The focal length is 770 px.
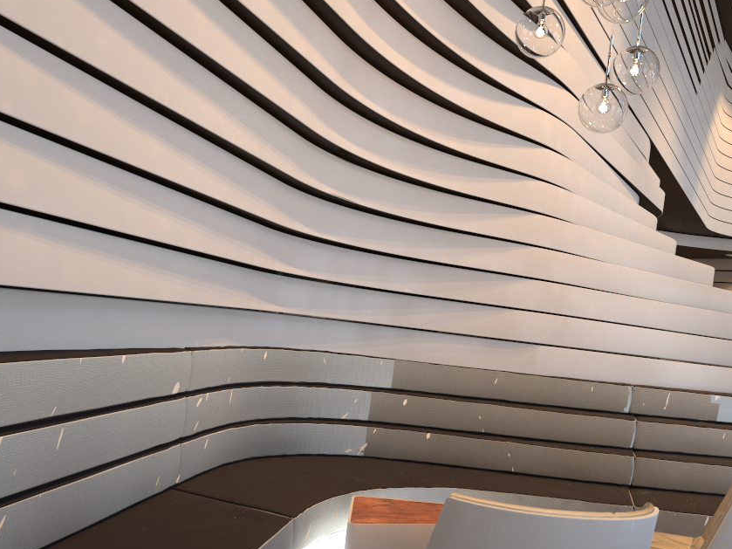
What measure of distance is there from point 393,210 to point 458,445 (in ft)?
4.22

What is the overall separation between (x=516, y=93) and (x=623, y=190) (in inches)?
79.2

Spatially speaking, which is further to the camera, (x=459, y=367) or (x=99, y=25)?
(x=459, y=367)

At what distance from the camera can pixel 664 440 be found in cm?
425

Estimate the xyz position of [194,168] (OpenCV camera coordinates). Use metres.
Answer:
(-0.54, -0.33, 2.46)

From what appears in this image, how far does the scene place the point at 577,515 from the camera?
1.58 m

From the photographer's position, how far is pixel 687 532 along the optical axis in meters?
3.61

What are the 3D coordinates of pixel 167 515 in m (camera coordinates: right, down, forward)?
(-0.66, 0.81, 2.54)

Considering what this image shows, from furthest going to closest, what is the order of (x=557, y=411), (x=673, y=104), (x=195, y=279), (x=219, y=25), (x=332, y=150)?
(x=673, y=104) > (x=557, y=411) > (x=332, y=150) > (x=195, y=279) > (x=219, y=25)

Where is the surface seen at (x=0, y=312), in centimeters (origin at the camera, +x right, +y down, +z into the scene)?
(-92, 10, 197)

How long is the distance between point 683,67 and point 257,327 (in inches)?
225

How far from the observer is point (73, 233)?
6.64 feet

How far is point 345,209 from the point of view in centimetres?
366

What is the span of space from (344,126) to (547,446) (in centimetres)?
201

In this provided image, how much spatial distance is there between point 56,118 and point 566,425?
125 inches

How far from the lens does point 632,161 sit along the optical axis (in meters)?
5.71

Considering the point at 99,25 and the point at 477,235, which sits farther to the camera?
the point at 477,235

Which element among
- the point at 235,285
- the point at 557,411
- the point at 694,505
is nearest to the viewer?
the point at 235,285

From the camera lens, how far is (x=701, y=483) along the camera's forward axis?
13.4 ft

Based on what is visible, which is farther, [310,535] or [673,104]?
[673,104]

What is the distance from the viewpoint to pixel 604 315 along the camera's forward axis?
179 inches

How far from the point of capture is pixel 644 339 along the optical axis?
4665 millimetres

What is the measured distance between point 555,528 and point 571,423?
271 centimetres
